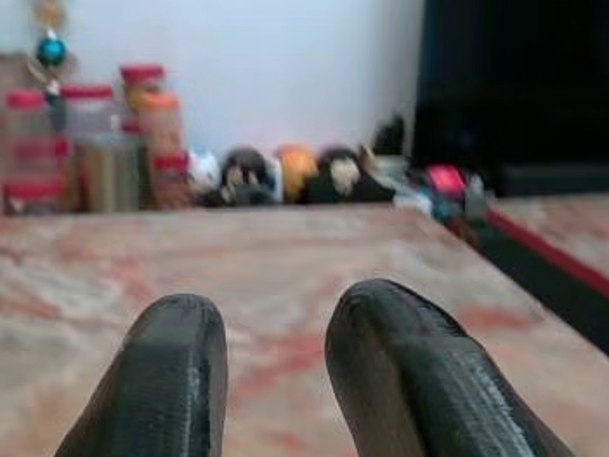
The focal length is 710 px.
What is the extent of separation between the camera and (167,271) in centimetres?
71.4

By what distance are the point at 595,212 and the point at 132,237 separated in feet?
1.96

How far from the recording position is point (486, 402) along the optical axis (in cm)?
6.8

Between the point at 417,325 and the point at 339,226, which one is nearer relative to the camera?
the point at 417,325

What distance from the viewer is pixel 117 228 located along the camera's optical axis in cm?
85.4

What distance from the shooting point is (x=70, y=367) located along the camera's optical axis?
507mm

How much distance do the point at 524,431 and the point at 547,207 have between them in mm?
955

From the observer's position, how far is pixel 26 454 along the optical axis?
40.2 cm

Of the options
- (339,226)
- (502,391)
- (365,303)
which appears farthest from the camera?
(339,226)

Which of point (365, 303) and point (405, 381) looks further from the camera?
point (365, 303)

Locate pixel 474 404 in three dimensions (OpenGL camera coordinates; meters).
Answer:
(0.016, -0.017, -0.068)

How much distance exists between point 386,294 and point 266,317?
0.52 m

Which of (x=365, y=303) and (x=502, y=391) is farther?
(x=365, y=303)

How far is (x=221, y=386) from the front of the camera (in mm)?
88

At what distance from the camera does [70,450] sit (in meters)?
0.07

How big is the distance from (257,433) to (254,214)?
0.51 m

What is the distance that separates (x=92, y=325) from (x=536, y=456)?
55.6 centimetres

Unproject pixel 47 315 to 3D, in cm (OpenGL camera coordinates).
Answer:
(-22.7, -7.7, -59.5)

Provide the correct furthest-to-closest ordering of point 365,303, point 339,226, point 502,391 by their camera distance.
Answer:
point 339,226
point 365,303
point 502,391

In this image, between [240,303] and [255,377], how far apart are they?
13.8 centimetres

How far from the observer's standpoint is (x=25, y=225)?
2.806ft

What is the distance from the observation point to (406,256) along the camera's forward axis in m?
0.79

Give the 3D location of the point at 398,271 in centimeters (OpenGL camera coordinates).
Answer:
(9.3, -4.6, -73.3)
